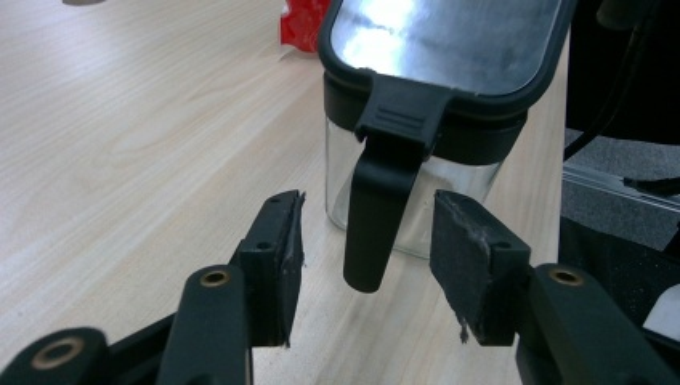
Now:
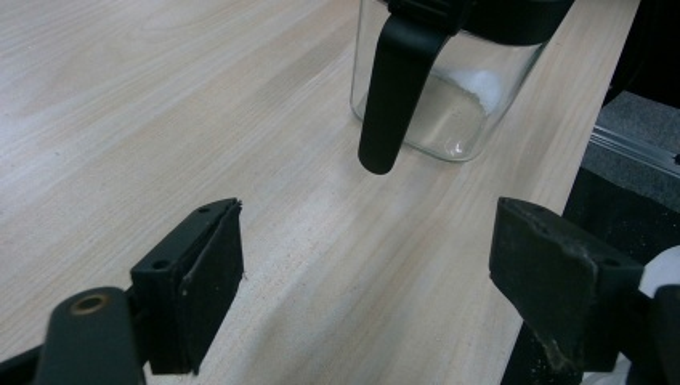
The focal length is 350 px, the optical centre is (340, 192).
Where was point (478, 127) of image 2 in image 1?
hidden
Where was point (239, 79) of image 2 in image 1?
[214, 196]
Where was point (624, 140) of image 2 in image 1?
[580, 171]
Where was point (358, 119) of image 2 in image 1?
[338, 228]
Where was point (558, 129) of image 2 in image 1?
[531, 206]
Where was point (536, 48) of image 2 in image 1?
[502, 160]
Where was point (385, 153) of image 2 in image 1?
[375, 275]
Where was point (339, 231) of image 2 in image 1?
[337, 358]
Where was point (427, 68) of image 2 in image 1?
[406, 202]
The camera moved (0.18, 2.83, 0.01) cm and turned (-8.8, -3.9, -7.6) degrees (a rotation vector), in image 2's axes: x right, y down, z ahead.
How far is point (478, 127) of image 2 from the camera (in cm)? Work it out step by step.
Same point in image 1: hidden, so can't triangulate
Depth: about 15.0 cm
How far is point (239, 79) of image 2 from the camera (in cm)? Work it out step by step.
Same point in image 1: (214, 196)
Lens distortion: small
Without the rotation = (214, 196) rotated by (8.8, 3.9, 7.6) degrees = (243, 127)
Parallax in y = 127 - 79 = 48 px
Pixels from centre = 127 - 192 = -65 px
Depth = (focal length * move down - pixels from centre * move ahead) / parallax = (350 * 2.83 - (-65) * 0.01) / 48 = (990.5 - (-0.65)) / 48 = 991.15 / 48 = 20.6 cm
